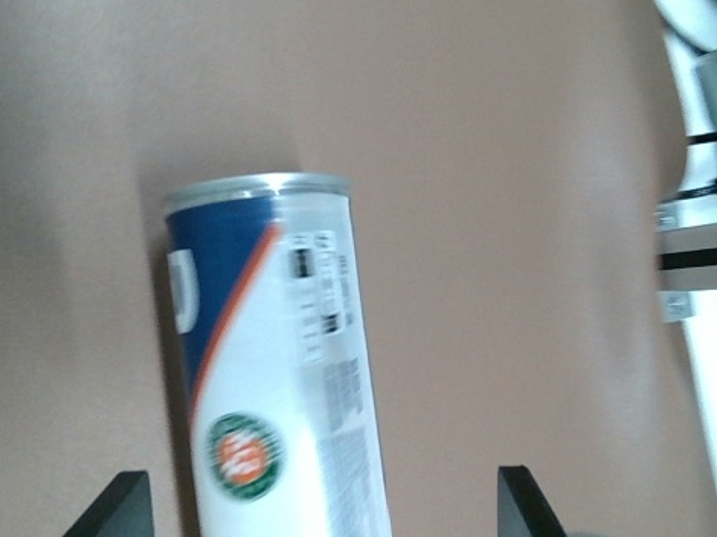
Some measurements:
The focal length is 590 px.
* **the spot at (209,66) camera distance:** 26.8 cm
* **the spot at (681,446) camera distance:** 37.9 cm
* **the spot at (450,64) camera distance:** 32.6 cm
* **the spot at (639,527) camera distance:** 35.9 cm
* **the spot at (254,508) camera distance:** 20.8 cm
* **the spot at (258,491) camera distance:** 20.8 cm
